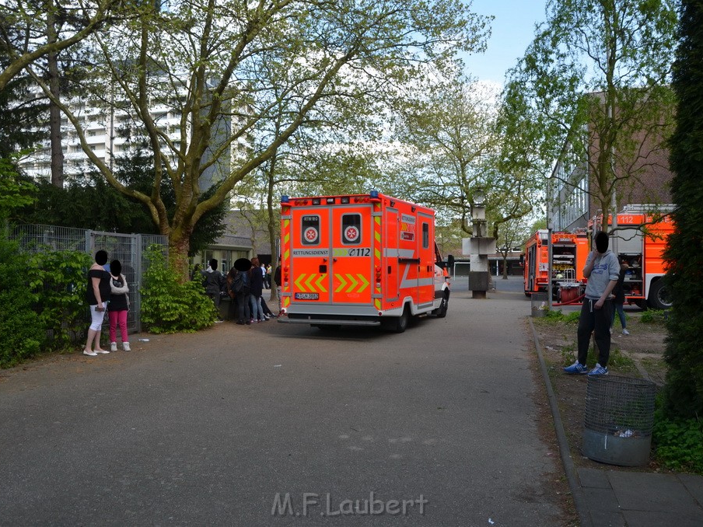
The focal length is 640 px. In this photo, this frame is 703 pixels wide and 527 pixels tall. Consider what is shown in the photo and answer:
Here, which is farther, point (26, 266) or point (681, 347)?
point (26, 266)

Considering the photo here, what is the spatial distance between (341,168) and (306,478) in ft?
47.3

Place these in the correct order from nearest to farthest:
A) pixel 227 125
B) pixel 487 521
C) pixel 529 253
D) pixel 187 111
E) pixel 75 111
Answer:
pixel 487 521 < pixel 187 111 < pixel 227 125 < pixel 75 111 < pixel 529 253

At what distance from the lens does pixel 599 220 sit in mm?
17040

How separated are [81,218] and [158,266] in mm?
7054

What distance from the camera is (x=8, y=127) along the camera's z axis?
20.8m

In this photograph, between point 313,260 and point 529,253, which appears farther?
point 529,253

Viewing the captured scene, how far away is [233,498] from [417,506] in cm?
126

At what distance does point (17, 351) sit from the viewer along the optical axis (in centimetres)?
968

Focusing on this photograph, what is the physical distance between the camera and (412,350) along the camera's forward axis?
11.8 meters

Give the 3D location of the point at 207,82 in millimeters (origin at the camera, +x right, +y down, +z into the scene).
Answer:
(-4080, -5114, 18220)

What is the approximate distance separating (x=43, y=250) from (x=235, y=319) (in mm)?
7164

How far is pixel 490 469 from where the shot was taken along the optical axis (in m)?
5.11

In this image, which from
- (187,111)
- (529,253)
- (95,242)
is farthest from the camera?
(529,253)

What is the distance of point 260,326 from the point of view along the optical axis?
1584 centimetres

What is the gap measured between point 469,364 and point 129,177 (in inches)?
681

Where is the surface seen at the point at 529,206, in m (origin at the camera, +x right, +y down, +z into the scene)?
(9.79, -3.14, 35.41)

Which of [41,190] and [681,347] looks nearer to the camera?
[681,347]

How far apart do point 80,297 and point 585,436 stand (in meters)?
8.49

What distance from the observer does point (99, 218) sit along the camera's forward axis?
2003cm

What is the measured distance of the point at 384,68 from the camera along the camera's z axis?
15472 millimetres

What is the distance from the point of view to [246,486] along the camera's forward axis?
15.3 feet

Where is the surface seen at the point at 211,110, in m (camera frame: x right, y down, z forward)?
(-3.33, -3.65, 15.37)
